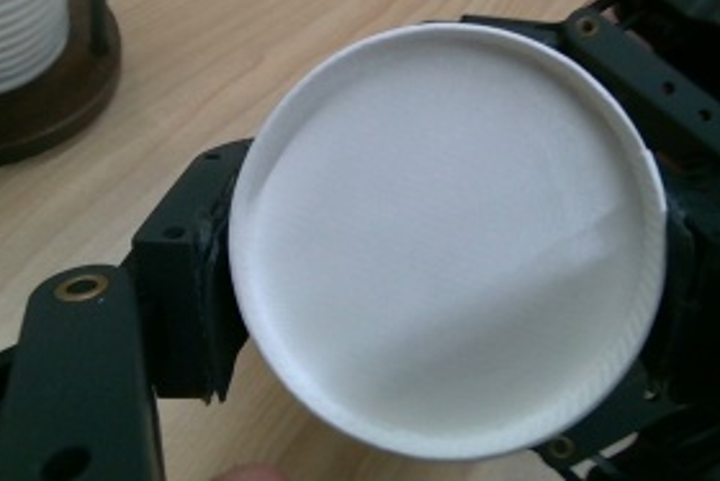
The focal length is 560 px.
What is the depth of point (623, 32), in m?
0.131
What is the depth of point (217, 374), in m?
0.079
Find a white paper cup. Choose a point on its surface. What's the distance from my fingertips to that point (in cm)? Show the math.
Where the fingertips would meet: pixel (410, 209), depth ~ 11.4 cm
White paper cup: pixel (448, 214), depth ~ 8.2 cm
Forward = object depth - fingertip depth = 8.2 - 11.4 = -3.2 cm
Right of the fingertips ~ 0.3 cm
Down from the fingertips ~ -0.1 cm
Distance = sqrt(forward**2 + right**2 + down**2) = sqrt((-3.2)**2 + 0.3**2 + (-0.1)**2) = 3.2 cm
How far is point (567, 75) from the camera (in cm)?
8.3
